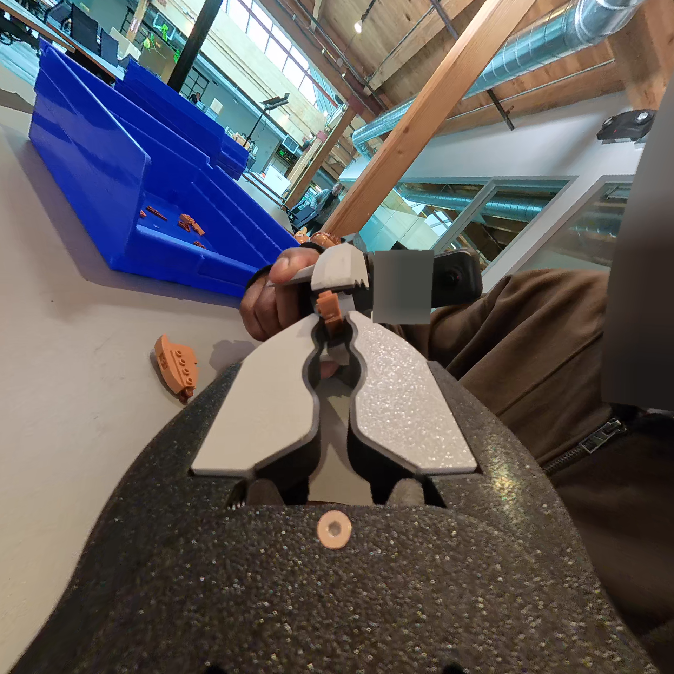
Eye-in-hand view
From the lens, the blue bin seen at (91, 164) is about 10.0 inches away.
From the lens, the curved orange lego assembly seen at (176, 368) is about 7.6 inches away.
From the lens, the surface at (182, 305) is about 11.0 inches away.
From the lens, the surface at (408, 593) is about 1.7 inches away.
From the lens, the surface at (525, 46) is about 72.7 inches away.
From the lens, the surface at (400, 91) is about 181.5 inches away.
As far as I can tell, the surface at (446, 415) is 3.0 inches from the camera.
From the camera's viewpoint, the closer of the surface at (655, 424) and the surface at (601, 33) is the surface at (655, 424).
